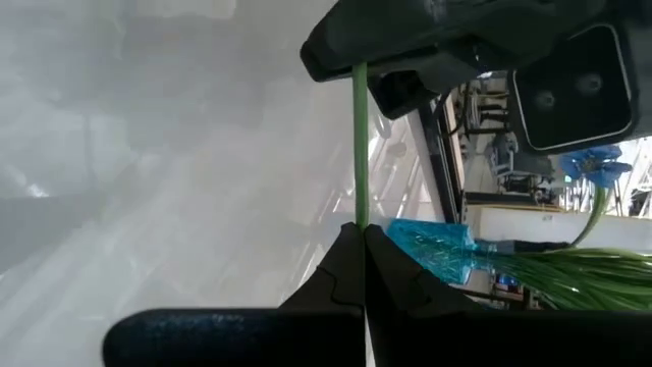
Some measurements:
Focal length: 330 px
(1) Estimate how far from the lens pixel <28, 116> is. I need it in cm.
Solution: I'd estimate 10.2 cm.
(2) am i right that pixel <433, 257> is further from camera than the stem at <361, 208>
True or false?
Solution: true
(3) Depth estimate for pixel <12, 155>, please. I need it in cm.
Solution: It's roughly 10.0 cm from the lens.
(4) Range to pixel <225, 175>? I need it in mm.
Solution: About 173 mm.
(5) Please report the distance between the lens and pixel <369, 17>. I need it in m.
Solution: Maybe 0.095 m.
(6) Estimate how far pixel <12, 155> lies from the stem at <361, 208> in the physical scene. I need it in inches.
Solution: I get 4.3 in.
